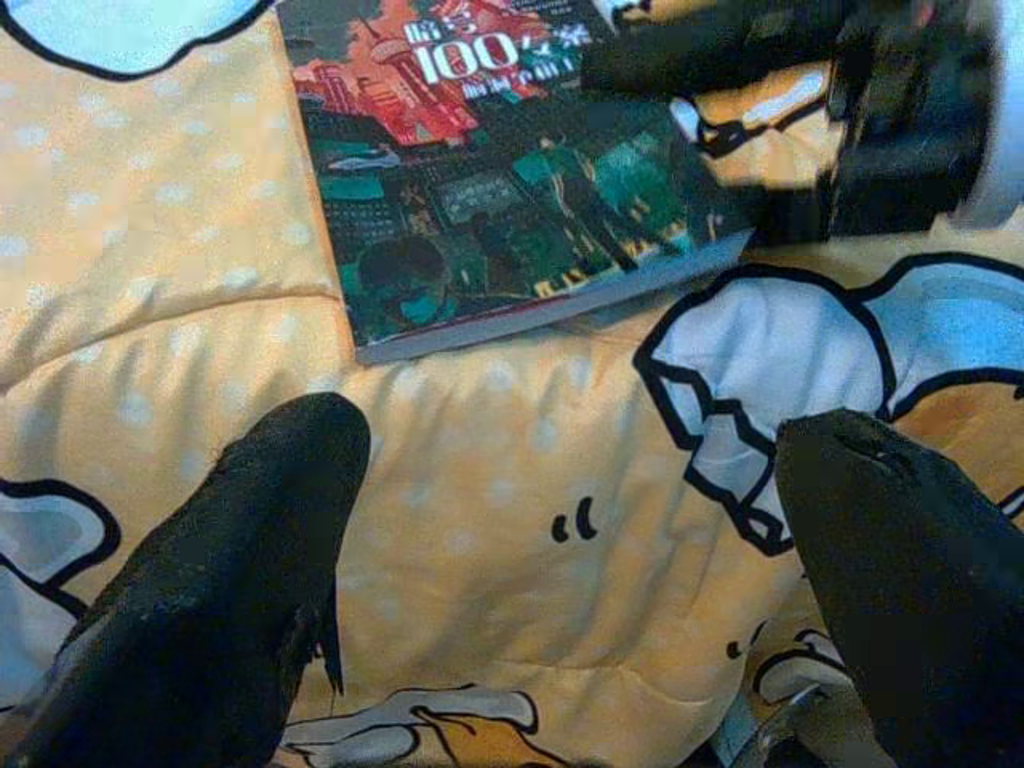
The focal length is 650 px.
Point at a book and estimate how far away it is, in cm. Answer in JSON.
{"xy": [503, 200], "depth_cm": 24.5}
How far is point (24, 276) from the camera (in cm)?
20.9
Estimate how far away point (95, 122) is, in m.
0.248
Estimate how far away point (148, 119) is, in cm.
25.2
